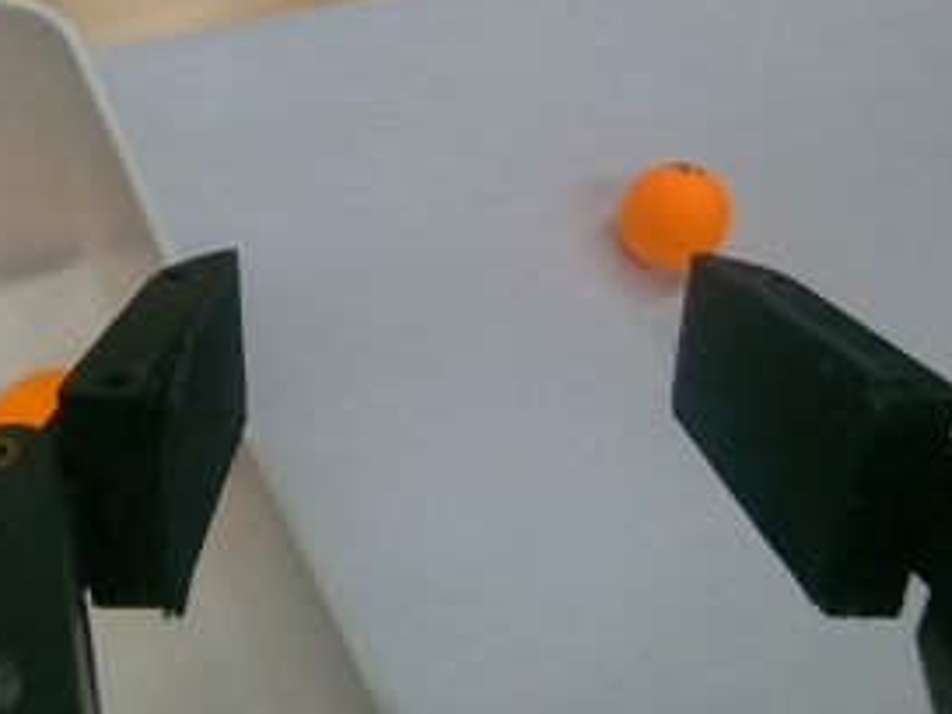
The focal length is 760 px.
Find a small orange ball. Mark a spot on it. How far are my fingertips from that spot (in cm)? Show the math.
Where the fingertips would meet: pixel (453, 311), depth ≈ 11.2 cm
Small orange ball: pixel (677, 201), depth ≈ 27.7 cm
Ahead = object depth − fingertip depth = 27.7 − 11.2 = 16.5 cm
Right of the fingertips ≈ 9.7 cm
Down from the fingertips ≈ -3.7 cm
Distance = √(ahead² + right² + down²) = √(16.5² + 9.7² + (-3.7)²) = 19.5 cm
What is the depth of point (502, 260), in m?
0.290
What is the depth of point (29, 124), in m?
0.205
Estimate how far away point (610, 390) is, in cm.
27.0
